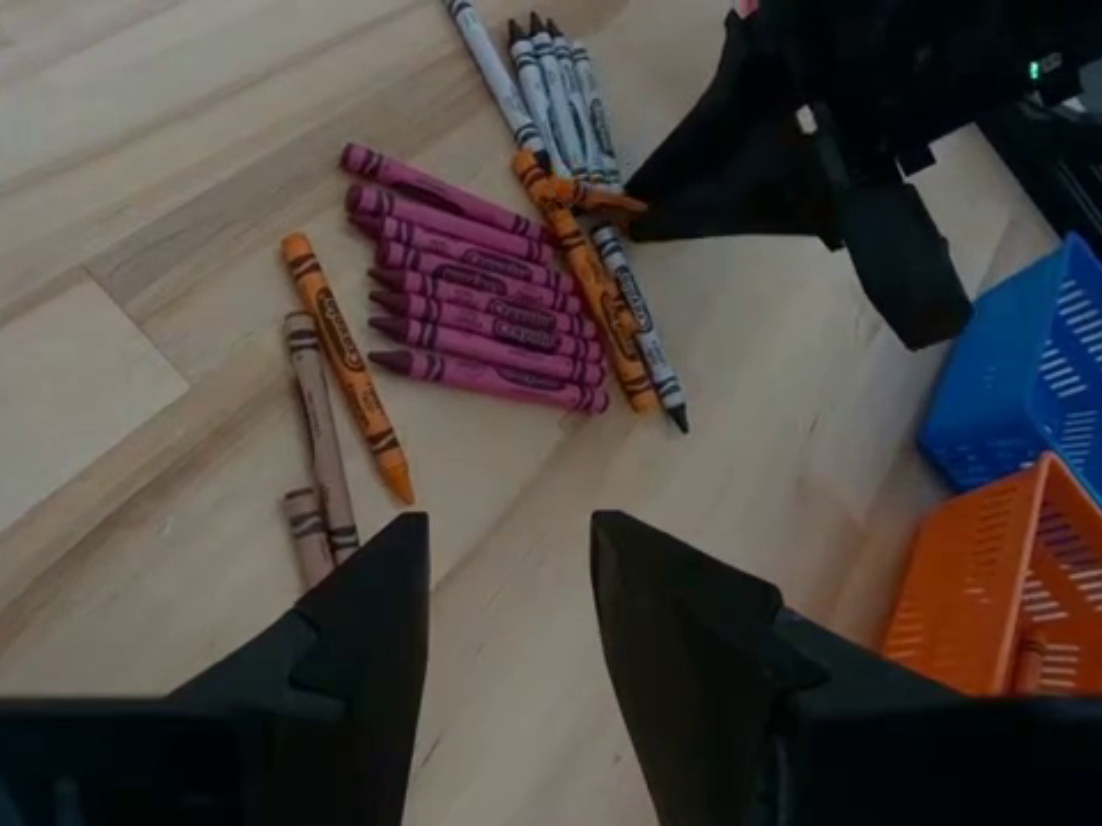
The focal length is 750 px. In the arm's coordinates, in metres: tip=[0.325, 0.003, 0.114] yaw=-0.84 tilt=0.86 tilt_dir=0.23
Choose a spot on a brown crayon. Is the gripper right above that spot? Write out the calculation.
Brown crayon: pixel (304, 347)
Where the gripper would land: (280, 625)
Gap right in the picture ≈ -0.002 m
Gap up in the picture ≈ 0.082 m
Picture right, in the arm's axes = (cos(yaw), sin(yaw)) = (cos(-0.84), sin(-0.84)) = (0.667, -0.745)
Picture up, in the arm's axes = (-sin(yaw), cos(yaw)) = (0.745, 0.667)
Move = gap right · picture right + gap up · picture up = -0.002 · (0.667, -0.745) + 0.082 · (0.745, 0.667) = (0.060, 0.056) m
New position = tip + move = (0.325, 0.003) + (0.060, 0.056) = (0.385, 0.059) m
Length of the move = √(0.060² + 0.056²) = 0.082 m
Lined up (within 0.02 m)? 0.082 ≥ 0.02, so no
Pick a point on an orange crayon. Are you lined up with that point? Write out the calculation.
Orange crayon: pixel (600, 294)
Where the gripper would land: (280, 625)
Gap right in the picture ≈ 0.109 m
Gap up in the picture ≈ 0.128 m
Picture right, in the arm's axes = (cos(yaw), sin(yaw)) = (cos(-0.84), sin(-0.84)) = (0.667, -0.745)
Picture up, in the arm's axes = (-sin(yaw), cos(yaw)) = (0.745, 0.667)
Move = gap right · picture right + gap up · picture up = 0.109 · (0.667, -0.745) + 0.128 · (0.745, 0.667) = (0.168, 0.004) m
New position = tip + move = (0.325, 0.003) + (0.168, 0.004) = (0.493, 0.007) m
Length of the move = √(0.168² + 0.004²) = 0.168 m
Lined up (within 0.02 m)? 0.168 ≥ 0.02, so no
